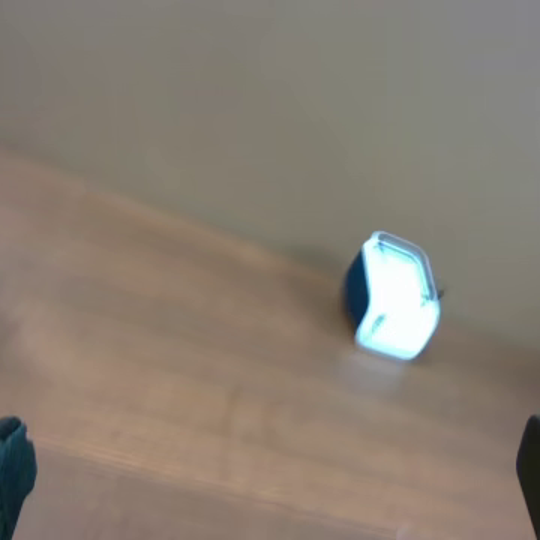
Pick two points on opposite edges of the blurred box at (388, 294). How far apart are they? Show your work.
Physical span ≈ 12.0 cm
Edge pixels: (344, 280), (440, 312)
Span in pixels = sqrt((440 - 344)^2 + (312 - 280)^2) = 101 px
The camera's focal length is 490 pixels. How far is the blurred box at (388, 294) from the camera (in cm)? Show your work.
Distance from the camera = focal length * physical span / span in pixels = 490 * 12.0 / 101 = 58.2 cm
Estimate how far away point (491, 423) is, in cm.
54.0
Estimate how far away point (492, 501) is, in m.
0.423
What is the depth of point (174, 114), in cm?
57.3
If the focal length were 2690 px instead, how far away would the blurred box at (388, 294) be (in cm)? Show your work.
Distance from the camera = focal length * physical span / span in pixels = 2690 * 12.0 / 101 = 319.6 cm
